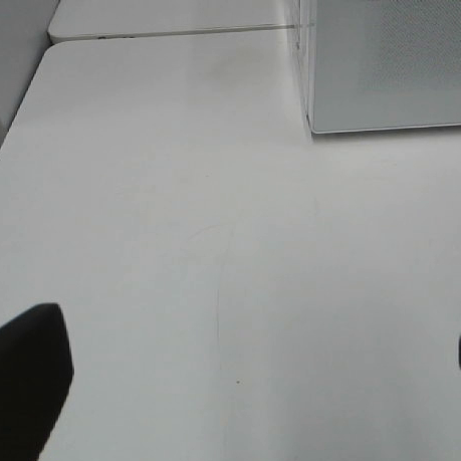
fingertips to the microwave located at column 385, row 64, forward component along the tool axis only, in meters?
Around 0.382 meters forward.
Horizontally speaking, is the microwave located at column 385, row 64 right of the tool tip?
yes
